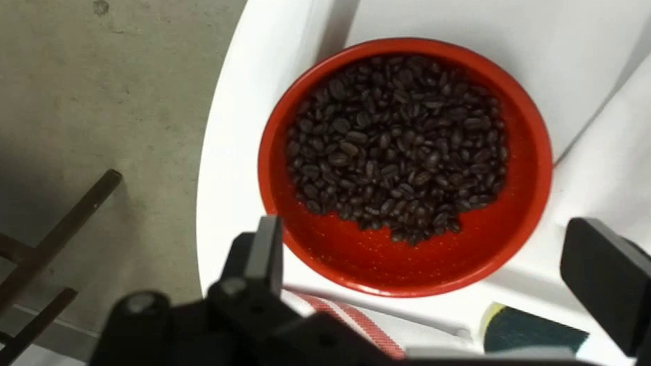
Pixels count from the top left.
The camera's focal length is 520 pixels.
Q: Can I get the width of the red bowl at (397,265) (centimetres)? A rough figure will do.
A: 16 centimetres
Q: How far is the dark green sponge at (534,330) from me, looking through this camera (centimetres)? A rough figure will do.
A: 37 centimetres
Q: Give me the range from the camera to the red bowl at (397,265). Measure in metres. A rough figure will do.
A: 0.33 metres
